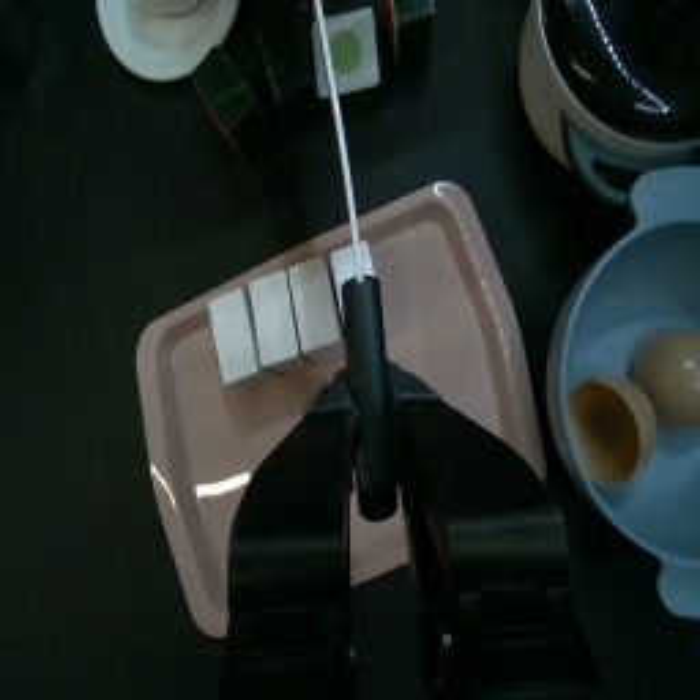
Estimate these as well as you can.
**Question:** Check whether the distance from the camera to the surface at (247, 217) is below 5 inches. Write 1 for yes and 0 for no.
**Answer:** 0

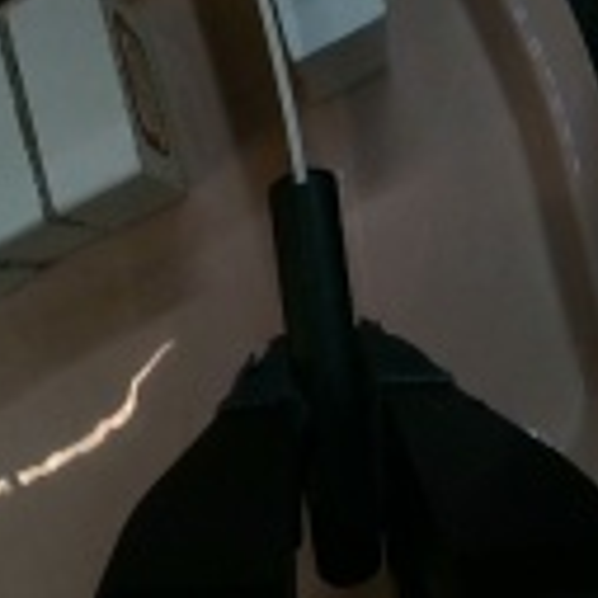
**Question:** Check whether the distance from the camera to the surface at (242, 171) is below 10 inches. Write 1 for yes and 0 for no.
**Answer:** 1

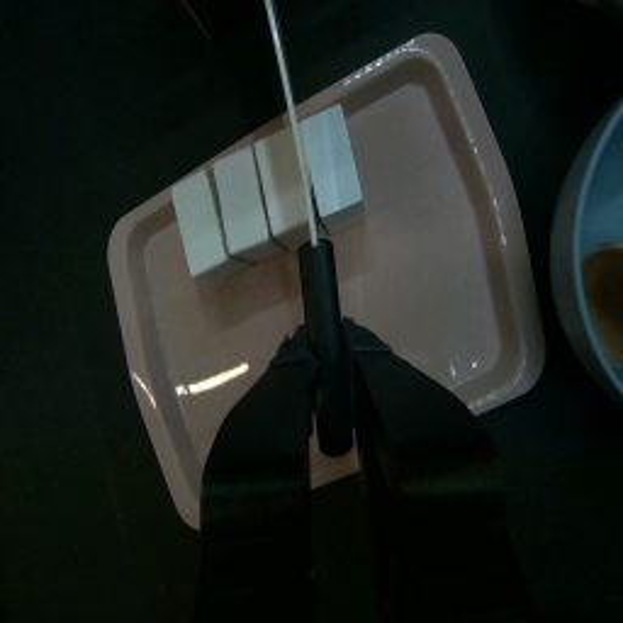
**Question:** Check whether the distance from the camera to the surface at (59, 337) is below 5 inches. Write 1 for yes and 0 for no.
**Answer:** 0

